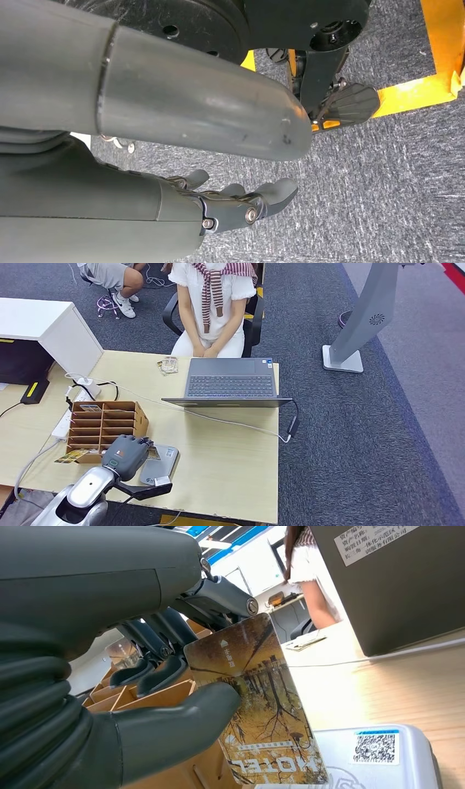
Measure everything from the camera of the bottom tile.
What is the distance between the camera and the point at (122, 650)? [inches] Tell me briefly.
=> From the lens, the point at (122, 650) is about 11.7 inches away.
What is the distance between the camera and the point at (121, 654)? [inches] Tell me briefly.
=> From the lens, the point at (121, 654) is about 11.7 inches away.
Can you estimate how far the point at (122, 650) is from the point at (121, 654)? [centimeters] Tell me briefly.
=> The point at (121, 654) and the point at (122, 650) sit about 0.5 centimeters from each other.
